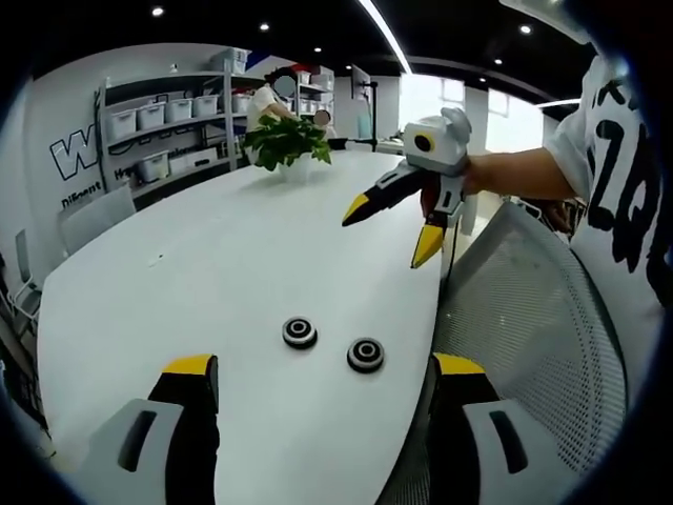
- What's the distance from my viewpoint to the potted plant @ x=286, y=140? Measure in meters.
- Approximately 0.78 m.
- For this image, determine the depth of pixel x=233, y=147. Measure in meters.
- Approximately 2.23 m.
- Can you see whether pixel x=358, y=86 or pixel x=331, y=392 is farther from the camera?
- Pixel x=358, y=86.
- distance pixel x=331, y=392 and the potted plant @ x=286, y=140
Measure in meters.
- Approximately 0.85 m.
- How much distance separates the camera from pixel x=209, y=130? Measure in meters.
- Approximately 2.24 m.
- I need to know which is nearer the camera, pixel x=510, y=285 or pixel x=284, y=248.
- Pixel x=510, y=285.
